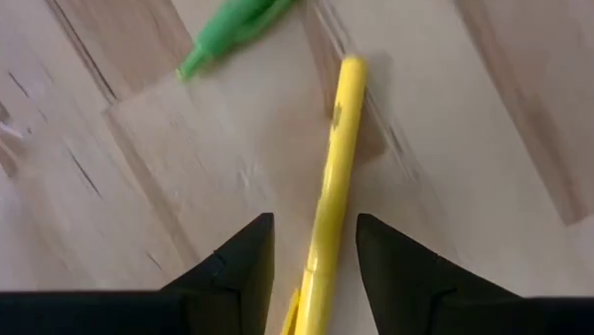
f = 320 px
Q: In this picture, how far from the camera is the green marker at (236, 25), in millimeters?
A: Approximately 112 millimeters.
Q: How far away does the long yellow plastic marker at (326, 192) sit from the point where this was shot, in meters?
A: Approximately 0.113 meters.
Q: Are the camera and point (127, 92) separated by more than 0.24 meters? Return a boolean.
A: False
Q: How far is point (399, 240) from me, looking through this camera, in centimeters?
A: Approximately 8.4 centimeters.
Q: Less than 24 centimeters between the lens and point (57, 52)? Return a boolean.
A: True
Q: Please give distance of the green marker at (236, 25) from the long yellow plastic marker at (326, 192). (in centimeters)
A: Approximately 6.6 centimeters.
